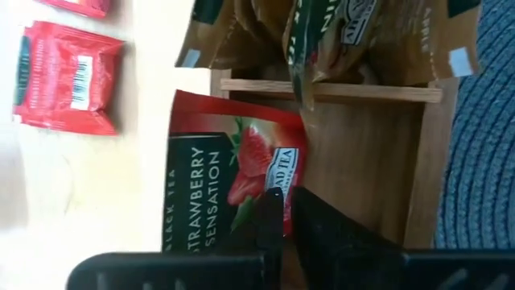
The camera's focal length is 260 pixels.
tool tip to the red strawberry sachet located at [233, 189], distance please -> 2.9 centimetres
